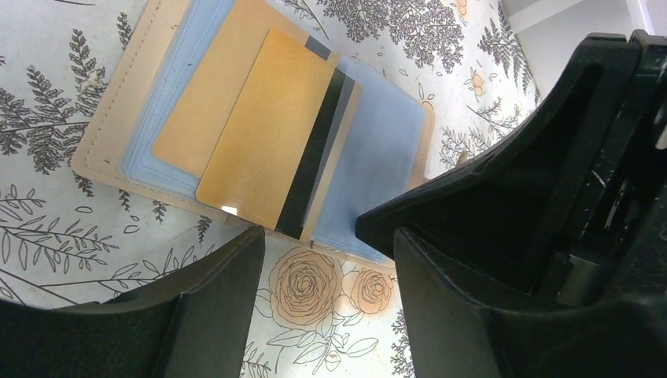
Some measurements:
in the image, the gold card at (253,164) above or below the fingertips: above
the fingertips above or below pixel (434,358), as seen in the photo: above
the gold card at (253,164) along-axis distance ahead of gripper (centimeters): 2
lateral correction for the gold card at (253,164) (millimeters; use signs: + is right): -33
